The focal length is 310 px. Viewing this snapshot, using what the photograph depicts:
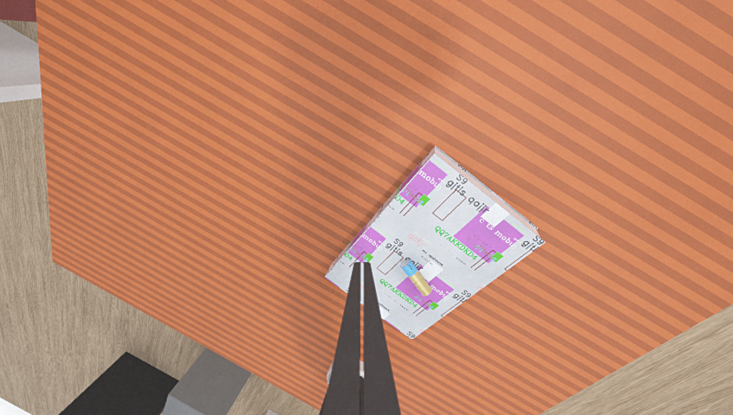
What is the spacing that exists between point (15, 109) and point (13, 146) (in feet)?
0.753

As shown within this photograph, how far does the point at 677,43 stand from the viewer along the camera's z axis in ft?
0.873

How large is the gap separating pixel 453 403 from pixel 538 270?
0.307 metres

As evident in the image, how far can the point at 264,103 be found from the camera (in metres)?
0.374

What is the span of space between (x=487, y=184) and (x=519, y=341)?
25.1 cm

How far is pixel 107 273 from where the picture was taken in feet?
1.963

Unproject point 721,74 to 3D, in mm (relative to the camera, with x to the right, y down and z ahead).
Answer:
(308, -115, 268)

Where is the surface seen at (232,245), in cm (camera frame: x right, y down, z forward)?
(-21.3, 6.0, 49.0)

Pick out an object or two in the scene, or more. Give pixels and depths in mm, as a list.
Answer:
- book (436, 243): 368 mm
- battery (416, 277): 380 mm

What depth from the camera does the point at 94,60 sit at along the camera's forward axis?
0.400m

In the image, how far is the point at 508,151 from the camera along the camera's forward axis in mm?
335

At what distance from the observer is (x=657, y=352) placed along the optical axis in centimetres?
121.7

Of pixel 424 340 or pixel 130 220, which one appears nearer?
pixel 424 340

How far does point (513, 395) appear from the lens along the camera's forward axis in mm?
496

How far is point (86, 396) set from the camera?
1.893 metres

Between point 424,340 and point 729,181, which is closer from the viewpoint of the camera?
point 729,181

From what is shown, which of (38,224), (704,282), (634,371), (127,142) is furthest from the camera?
(38,224)

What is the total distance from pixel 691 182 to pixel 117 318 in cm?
267.0
